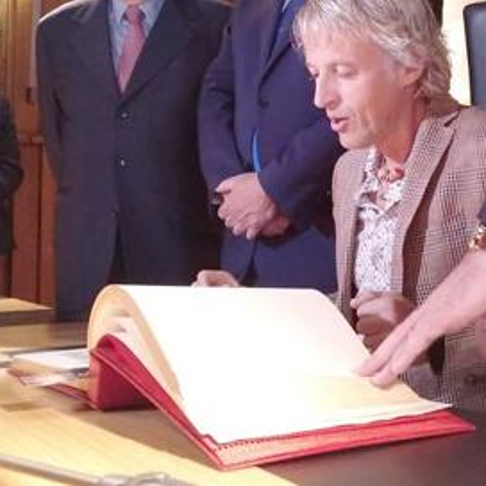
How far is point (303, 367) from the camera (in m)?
1.047
